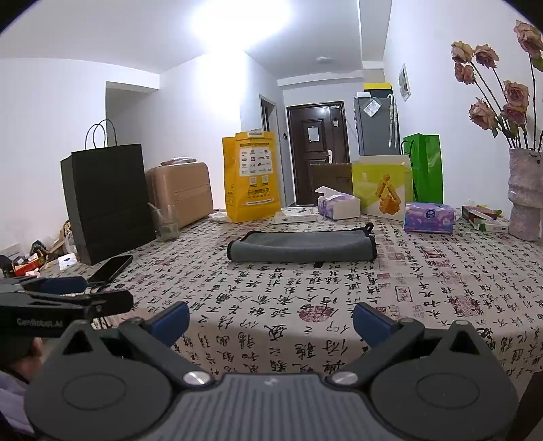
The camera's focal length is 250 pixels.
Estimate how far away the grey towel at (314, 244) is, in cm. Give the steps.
Actual span ≈ 29.3 cm
Opposite edges: (226, 251), (374, 241)
Span in pixels = √((374 − 226)² + (251 − 241)²) = 148 px
Distance = focal length × actual span ÷ span in pixels = 250 × 29.3 ÷ 148 = 49.5 cm
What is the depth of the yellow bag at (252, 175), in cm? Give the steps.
Actual span ≈ 19.1 cm
Opposite edges: (224, 178), (276, 174)
Span in pixels = √((276 − 224)² + (178 − 174)²) = 52 px
Distance = focal length × actual span ÷ span in pixels = 250 × 19.1 ÷ 52 = 91.8 cm
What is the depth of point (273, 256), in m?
0.490
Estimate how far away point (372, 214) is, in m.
0.783
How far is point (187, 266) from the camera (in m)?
0.517
